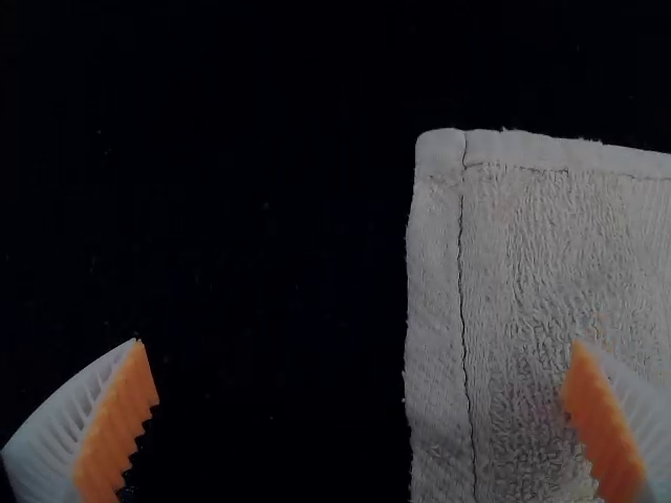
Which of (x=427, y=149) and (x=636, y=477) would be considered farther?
(x=427, y=149)

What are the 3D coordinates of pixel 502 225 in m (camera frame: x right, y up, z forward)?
(0.034, 0.009, 0.139)

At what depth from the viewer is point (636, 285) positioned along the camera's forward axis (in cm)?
13.4

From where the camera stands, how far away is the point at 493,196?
142mm

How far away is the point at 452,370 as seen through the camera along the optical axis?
125mm

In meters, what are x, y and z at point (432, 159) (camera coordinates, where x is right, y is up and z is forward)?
(0.017, 0.026, 0.146)

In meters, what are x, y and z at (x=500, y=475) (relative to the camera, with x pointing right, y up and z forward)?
(0.030, -0.047, 0.117)

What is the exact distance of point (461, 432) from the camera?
4.73 inches

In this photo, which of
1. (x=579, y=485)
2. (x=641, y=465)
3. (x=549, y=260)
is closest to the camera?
(x=641, y=465)

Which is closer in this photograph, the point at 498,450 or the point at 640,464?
the point at 640,464

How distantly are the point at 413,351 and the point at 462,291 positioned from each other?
0.72 inches

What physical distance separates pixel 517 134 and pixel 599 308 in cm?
5.2

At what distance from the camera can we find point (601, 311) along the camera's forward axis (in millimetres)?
131

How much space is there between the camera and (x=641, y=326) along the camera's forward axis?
130mm

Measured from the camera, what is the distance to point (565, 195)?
14.3cm

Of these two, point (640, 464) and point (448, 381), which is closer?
point (640, 464)

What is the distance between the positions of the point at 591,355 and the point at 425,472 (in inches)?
1.72

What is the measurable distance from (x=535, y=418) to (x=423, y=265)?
45 mm

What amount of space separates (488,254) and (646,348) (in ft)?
0.158

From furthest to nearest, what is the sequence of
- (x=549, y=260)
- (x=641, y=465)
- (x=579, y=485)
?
(x=549, y=260), (x=579, y=485), (x=641, y=465)

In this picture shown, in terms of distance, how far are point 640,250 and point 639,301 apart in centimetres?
1.5

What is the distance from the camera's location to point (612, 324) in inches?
5.11

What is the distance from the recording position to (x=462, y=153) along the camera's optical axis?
0.147 meters
